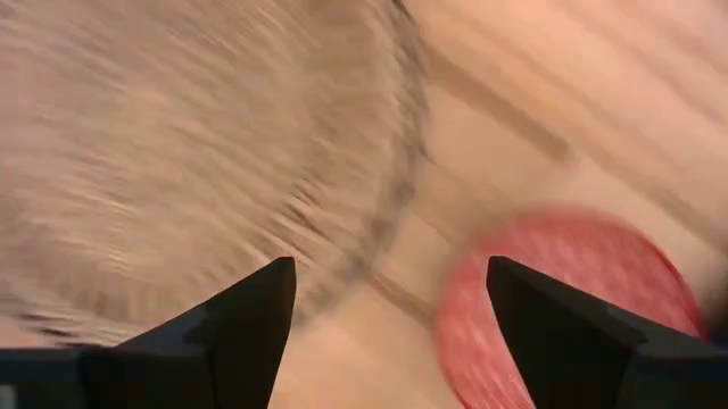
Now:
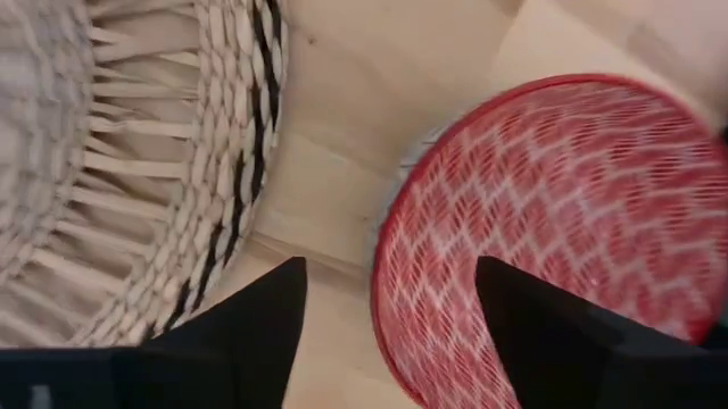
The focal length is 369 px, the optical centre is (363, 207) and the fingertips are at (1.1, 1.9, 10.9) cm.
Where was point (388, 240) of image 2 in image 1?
[454, 295]
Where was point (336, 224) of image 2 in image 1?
[420, 273]
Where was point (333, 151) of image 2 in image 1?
[432, 227]
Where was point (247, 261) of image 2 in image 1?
[361, 283]
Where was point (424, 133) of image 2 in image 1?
[492, 231]
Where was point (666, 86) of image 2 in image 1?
[685, 232]
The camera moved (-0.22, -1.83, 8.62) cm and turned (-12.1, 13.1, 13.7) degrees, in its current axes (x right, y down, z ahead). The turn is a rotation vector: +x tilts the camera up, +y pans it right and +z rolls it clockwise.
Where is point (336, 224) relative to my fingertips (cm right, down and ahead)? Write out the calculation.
In image 1: (420, 273)
Lens distortion: small
Without the rotation = (420, 273) rotated by (12.1, -13.1, -13.7) degrees = (340, 189)
Parallax in y = 189 − 224 = -35 px
Pixels from centre = 189 − 207 = -18 px
Depth = (focal length × move down − pixels from centre × move ahead) / parallax = (369 × (-1.83) − (-18) × 8.62) / (-35) = (-675.27 − (-155.16)) / (-35) = -520.11 / (-35) = 14.9 cm
Right of the camera = (x − centre x) × depth / focal length = (336 − 363) × 14.9 / 369 = -1.1 cm
Down from the camera = (y − centre y) × depth / focal length = (224 − 207) × 14.9 / 369 = 0.7 cm
Offset = (right, down, depth) − fingertips = (-1.1, 0.7, 14.9) − (1.1, 1.9, 10.9) = (-2.2, -1.2, 4.0) cm
Would the fingertips close on that exact spot? no
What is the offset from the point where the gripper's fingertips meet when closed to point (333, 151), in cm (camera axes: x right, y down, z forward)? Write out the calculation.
In image 1: (432, 227)
Lens distortion: small
Without the rotation = (432, 227) rotated by (12.1, -13.1, -13.7) degrees = (341, 142)
Parallax in y = 142 − 151 = -9 px, too small to triangulate
Depth by eye ≈ 15.1 cm
Right of the camera = (x − centre x) × depth / focal length = (333 − 363) × 15.1 / 369 = -1.2 cm
Down from the camera = (y − centre y) × depth / focal length = (151 − 207) × 15.1 / 369 = -2.3 cm
Offset = (right, down, depth) − fingertips = (-1.2, -2.3, 15.1) − (1.1, 1.9, 10.9) = (-2.3, -4.2, 4.2) cm
Would the fingertips close on that exact spot? no
